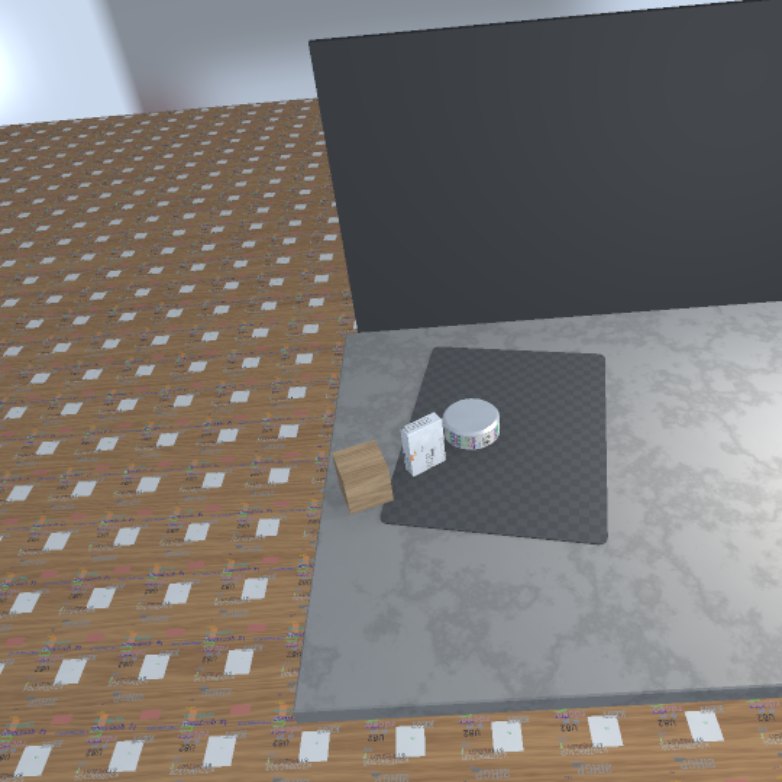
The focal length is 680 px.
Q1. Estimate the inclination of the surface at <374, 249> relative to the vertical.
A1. 0°.

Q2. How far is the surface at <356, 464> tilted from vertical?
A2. 90°.

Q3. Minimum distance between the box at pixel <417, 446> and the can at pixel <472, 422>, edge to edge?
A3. 2.4 cm.

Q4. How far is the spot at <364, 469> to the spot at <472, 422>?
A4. 19.0 cm.

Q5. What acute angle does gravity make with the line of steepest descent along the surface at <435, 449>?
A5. 0°.

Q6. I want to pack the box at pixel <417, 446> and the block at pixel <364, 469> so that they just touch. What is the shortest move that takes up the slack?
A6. 3.5 cm.

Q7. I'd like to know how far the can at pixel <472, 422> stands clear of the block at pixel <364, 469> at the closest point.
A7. 11.2 cm.

